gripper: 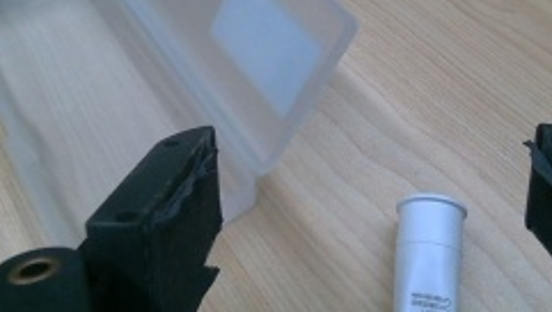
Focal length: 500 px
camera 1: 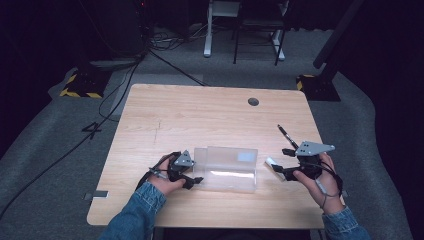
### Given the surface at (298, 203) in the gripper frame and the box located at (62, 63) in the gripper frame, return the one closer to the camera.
The surface at (298, 203) in the gripper frame

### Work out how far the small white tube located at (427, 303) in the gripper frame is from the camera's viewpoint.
16.2 cm

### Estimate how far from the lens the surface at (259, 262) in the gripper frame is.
19.5 cm

